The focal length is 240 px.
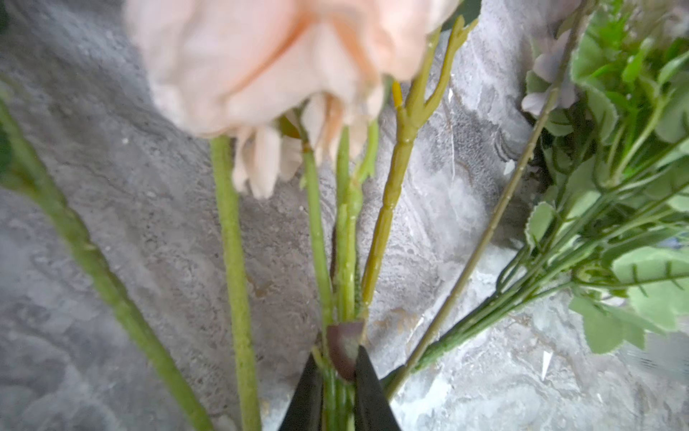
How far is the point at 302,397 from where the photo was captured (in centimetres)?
6.9

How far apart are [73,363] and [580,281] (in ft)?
0.719

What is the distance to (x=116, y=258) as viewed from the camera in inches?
3.25

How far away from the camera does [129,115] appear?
0.084 m

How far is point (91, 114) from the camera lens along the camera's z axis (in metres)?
0.081

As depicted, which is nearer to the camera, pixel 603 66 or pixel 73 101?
pixel 73 101

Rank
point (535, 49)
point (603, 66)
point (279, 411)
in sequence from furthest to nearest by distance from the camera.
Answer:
1. point (535, 49)
2. point (603, 66)
3. point (279, 411)

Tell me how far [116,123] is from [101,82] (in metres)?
0.013

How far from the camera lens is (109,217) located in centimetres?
8.2

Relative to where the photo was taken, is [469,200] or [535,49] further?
[535,49]

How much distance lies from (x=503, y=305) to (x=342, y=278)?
8.5 centimetres

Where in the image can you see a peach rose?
[261,56]

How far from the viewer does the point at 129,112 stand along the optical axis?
8.4cm

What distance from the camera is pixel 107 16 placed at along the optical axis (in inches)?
3.25

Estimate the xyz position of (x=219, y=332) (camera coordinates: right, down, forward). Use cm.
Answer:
(-4.6, 4.0, 9.4)

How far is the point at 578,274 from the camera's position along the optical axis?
12.8 cm

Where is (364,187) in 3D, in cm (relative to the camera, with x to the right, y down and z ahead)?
(1.3, -1.6, 11.9)

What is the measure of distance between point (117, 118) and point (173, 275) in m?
0.054
